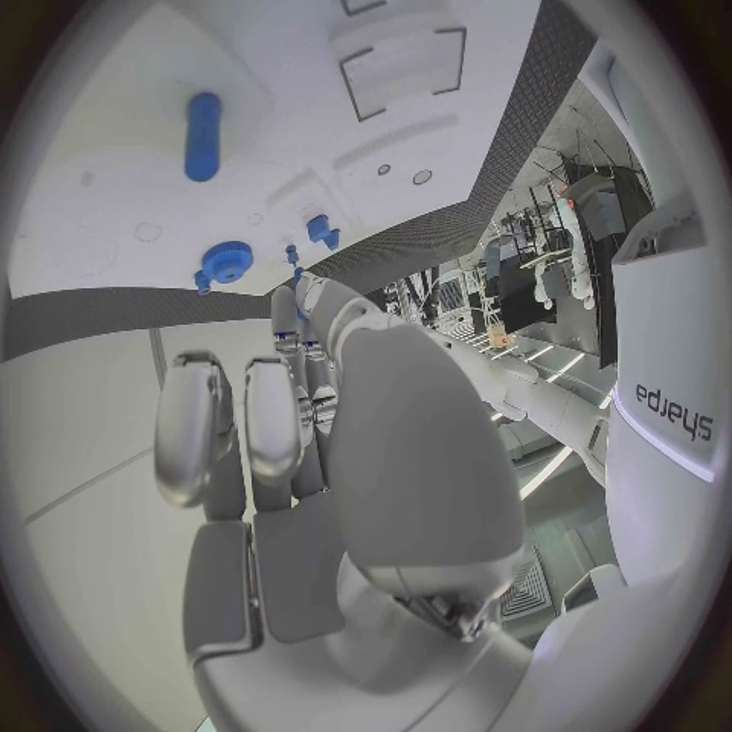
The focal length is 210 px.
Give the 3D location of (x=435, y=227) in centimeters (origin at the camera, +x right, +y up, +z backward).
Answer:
(14.3, 20.4, -33.3)

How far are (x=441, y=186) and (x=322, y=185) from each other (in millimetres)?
148

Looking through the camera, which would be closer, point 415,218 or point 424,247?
point 415,218

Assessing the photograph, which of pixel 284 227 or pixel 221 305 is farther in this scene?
pixel 221 305

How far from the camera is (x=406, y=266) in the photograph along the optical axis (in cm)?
52.3

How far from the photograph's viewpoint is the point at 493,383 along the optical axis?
360 mm

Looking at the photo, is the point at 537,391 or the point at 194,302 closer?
the point at 194,302

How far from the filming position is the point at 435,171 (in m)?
0.173

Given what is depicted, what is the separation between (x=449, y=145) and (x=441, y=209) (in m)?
0.138

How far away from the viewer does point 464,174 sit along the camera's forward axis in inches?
7.34

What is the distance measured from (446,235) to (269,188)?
36.9 cm

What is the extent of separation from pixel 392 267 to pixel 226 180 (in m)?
0.440

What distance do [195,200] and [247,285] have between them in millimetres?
202

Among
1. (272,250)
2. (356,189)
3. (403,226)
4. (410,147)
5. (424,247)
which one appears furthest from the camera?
(424,247)

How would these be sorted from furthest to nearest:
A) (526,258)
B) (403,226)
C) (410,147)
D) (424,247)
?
(526,258) > (424,247) > (403,226) > (410,147)

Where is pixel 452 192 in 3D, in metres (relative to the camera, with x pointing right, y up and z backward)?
(0.126, 0.186, -0.222)

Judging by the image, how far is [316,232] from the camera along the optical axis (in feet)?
0.658

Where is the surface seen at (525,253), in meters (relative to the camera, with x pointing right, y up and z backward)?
(2.091, 1.115, -1.914)

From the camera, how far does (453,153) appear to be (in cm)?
14.9

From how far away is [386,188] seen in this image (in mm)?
186

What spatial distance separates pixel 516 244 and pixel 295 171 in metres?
2.573

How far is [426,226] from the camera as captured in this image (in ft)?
1.043

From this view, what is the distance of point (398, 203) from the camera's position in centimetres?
22.2
